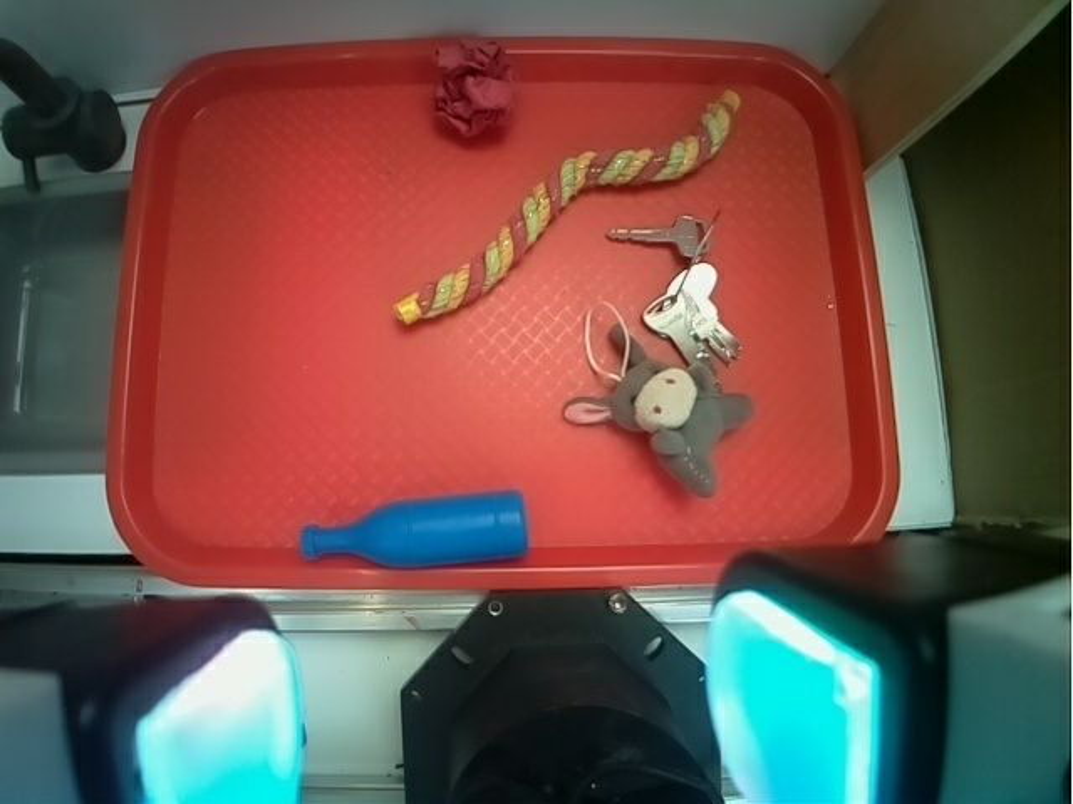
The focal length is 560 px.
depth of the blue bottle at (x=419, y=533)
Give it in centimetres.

~25.8 cm.

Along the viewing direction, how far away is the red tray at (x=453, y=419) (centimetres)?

~29.1 cm.

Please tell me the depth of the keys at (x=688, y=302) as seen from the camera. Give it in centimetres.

~29.4 cm.

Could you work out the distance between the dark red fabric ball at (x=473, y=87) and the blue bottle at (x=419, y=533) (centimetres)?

~23.0 cm.

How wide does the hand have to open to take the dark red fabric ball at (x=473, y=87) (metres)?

~0.042 m.

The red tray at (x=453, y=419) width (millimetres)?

~246 mm.

